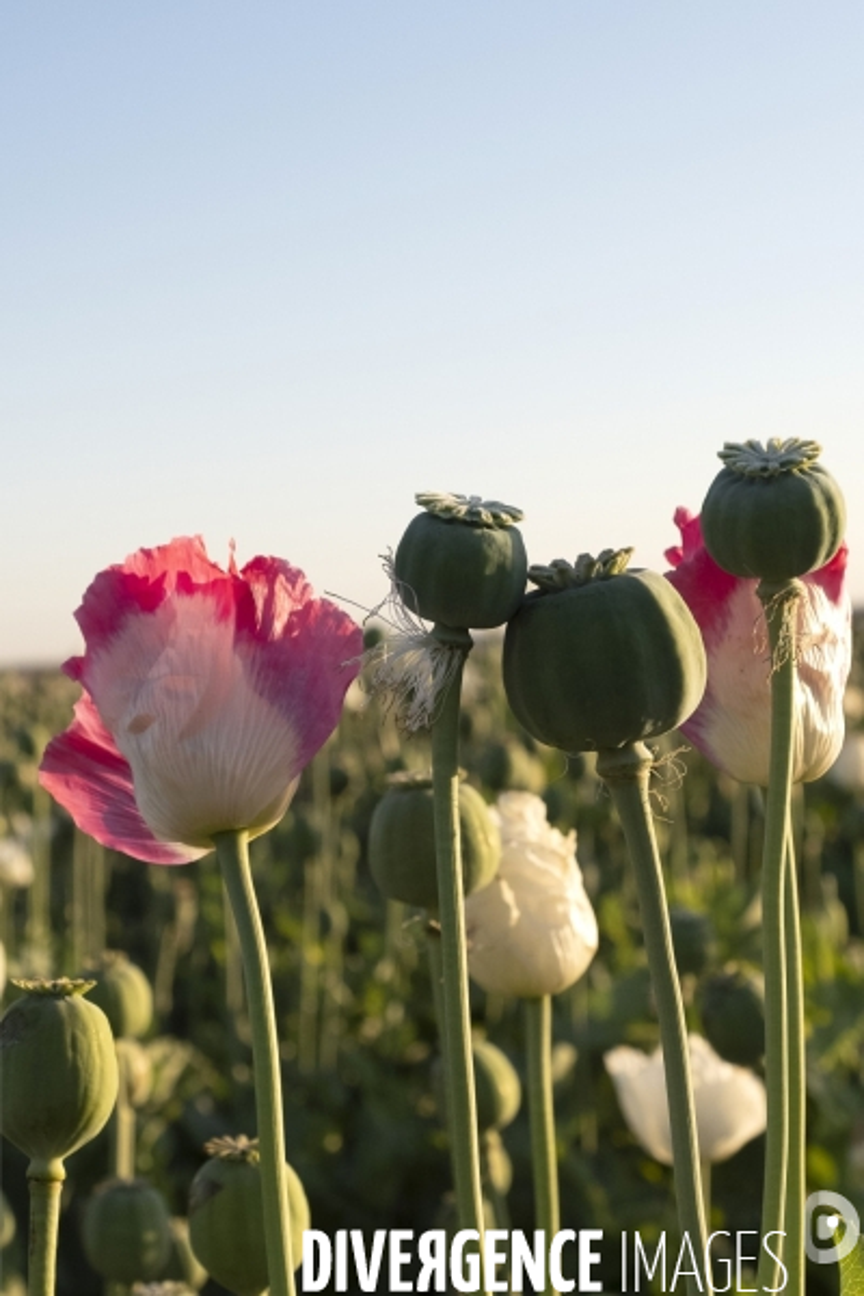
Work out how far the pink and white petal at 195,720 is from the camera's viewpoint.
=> 24.1 inches
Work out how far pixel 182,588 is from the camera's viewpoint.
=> 24.5 inches
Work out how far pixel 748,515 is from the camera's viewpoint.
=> 23.2 inches
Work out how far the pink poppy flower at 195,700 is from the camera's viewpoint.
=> 24.2 inches
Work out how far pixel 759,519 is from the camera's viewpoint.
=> 23.2 inches
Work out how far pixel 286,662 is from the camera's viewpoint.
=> 24.7 inches
